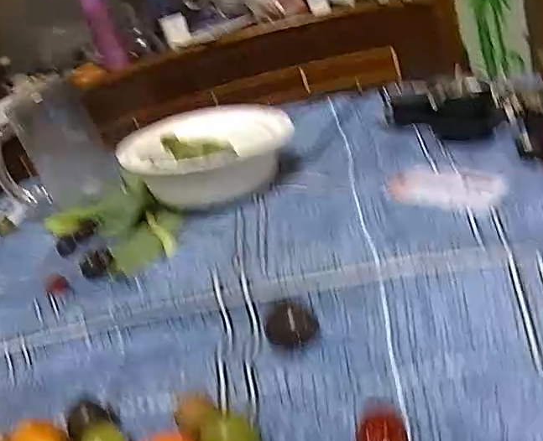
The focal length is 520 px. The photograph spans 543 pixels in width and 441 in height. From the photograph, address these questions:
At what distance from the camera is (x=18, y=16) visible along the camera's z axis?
130.7cm

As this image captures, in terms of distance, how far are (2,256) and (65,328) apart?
254mm

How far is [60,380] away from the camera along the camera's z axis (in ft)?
0.94

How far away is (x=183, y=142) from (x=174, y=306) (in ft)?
0.69

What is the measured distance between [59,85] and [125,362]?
0.33 metres

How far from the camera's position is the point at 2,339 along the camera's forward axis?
1.125 feet

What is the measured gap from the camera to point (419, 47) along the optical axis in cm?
105.9

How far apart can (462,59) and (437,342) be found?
1.00 metres

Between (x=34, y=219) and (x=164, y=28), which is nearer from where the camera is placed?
(x=34, y=219)

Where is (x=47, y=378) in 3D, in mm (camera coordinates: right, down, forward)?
(-142, 93, 291)

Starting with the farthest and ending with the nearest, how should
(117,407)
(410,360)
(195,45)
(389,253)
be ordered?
(195,45) > (389,253) > (117,407) > (410,360)

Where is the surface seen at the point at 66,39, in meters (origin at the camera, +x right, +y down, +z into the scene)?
(-0.555, -0.549, 1.330)

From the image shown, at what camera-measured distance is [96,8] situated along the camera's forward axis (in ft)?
3.58

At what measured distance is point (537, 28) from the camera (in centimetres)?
106.6

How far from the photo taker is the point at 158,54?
1.16 metres

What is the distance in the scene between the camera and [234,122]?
49.4 cm

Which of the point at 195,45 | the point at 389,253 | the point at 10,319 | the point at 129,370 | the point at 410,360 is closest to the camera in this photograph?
the point at 410,360

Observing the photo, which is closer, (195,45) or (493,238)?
(493,238)

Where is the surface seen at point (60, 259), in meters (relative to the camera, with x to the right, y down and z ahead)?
(-0.199, 0.029, 0.460)

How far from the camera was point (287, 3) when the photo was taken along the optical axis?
3.474ft

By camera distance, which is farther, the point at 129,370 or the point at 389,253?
the point at 389,253

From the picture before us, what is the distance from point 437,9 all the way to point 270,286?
93.6cm

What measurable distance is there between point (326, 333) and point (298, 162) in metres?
0.25
